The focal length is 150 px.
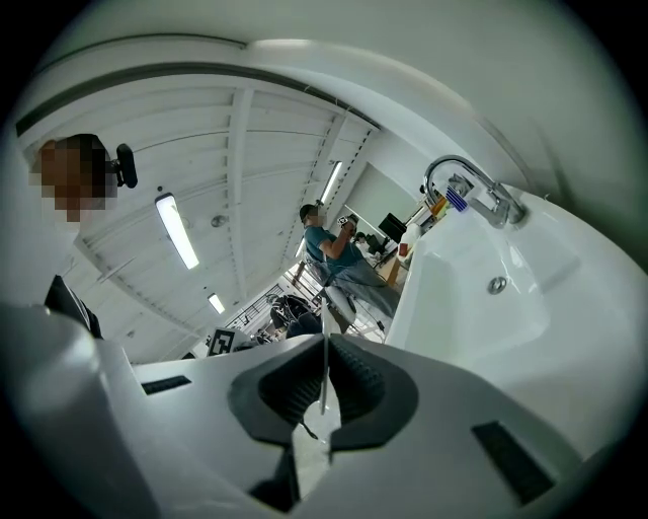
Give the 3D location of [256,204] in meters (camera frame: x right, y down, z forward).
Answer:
(-1.273, -1.008, 2.558)

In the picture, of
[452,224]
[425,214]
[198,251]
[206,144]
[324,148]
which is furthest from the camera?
[425,214]

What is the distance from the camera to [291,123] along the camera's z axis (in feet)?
5.80

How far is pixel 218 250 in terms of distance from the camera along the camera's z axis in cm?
248.2

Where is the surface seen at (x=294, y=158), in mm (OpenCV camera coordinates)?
(-580, -1812, 2426)

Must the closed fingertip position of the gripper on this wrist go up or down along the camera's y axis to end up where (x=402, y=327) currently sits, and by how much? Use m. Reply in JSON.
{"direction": "down", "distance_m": 0.153}

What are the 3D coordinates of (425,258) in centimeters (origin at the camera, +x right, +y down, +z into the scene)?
(47.7, -0.2, 65.9)

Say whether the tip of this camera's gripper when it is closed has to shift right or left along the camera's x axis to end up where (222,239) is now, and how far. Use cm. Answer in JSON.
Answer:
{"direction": "left", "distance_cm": 184.2}

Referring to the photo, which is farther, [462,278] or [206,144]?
[206,144]

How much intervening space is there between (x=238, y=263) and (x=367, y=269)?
9.231 feet

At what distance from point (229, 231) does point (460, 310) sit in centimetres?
302.8

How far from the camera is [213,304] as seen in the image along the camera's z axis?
2862mm

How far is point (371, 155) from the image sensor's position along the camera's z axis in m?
3.77

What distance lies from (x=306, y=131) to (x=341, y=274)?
2448mm

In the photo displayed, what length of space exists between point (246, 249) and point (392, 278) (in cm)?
306.5

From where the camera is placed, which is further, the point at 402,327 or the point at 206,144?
the point at 206,144

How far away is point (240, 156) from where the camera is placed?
1448 mm

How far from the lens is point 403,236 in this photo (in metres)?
3.00

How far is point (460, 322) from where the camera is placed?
370 mm

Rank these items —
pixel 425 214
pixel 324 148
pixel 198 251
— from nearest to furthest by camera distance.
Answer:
pixel 198 251, pixel 324 148, pixel 425 214

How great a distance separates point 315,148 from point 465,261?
313.6 centimetres

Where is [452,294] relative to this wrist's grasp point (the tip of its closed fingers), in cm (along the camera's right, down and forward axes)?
(48.4, 8.0, 37.0)

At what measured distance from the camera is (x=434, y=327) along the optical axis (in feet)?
1.29

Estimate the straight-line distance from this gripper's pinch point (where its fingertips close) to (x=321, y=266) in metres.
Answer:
1.26

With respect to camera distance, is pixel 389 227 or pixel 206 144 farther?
pixel 389 227

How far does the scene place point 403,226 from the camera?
374.9 centimetres

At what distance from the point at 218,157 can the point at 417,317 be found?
2.30 m
